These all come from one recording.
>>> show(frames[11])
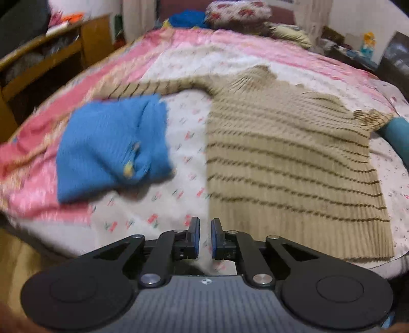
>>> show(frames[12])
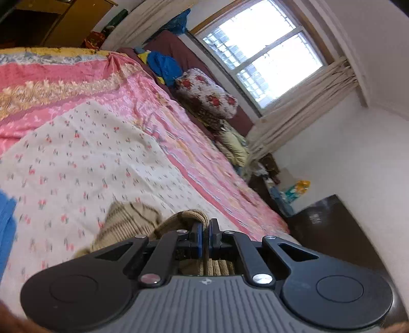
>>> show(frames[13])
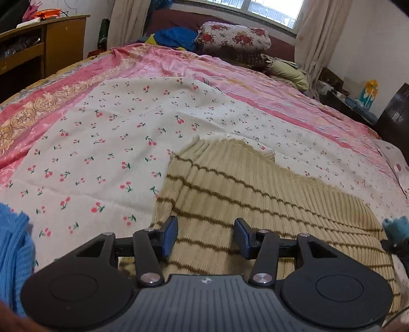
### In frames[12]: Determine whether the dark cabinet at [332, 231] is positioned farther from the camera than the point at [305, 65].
No

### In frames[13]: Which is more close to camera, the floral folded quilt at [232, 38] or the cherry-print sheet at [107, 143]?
The cherry-print sheet

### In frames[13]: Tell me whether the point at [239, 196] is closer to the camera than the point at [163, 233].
No

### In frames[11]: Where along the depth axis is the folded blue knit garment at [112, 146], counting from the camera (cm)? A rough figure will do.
24 cm

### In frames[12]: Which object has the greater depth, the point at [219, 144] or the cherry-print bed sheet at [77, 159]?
The point at [219, 144]

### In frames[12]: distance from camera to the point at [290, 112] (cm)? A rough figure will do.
210 cm

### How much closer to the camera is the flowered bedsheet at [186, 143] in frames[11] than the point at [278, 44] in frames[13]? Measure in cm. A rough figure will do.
123 cm

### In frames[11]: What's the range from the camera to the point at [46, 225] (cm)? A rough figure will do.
21 cm

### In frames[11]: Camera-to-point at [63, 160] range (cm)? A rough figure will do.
23 cm

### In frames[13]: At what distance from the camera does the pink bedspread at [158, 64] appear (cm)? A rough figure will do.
60 cm

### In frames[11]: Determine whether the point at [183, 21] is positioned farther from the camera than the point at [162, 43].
Yes

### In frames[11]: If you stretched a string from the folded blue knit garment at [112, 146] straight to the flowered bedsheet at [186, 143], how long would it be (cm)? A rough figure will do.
12 cm

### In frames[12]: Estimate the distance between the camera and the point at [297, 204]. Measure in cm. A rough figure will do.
199 cm

